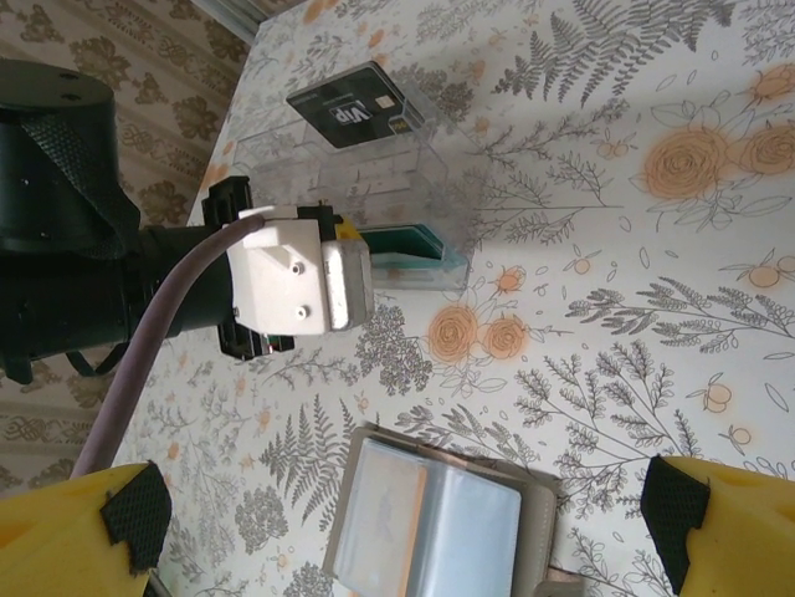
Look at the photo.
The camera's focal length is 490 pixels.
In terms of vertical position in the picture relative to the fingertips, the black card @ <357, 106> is further up.
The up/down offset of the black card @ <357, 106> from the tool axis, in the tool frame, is 2.0 in up.
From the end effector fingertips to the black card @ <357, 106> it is 10.8 in.
